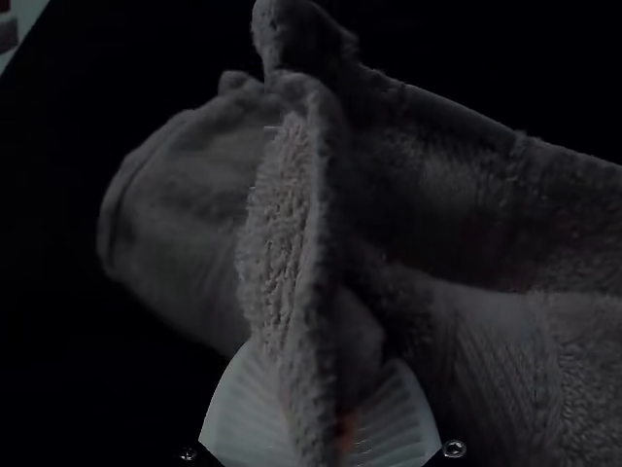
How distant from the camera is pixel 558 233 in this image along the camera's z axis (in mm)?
172

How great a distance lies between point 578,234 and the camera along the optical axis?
0.556 ft

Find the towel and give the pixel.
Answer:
[176, 224]

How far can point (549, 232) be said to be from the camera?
0.174 metres

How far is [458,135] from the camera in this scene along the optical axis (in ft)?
0.613

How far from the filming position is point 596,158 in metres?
0.166

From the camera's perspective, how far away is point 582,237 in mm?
169

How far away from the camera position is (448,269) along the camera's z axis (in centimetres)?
18.4

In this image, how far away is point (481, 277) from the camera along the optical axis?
0.180m
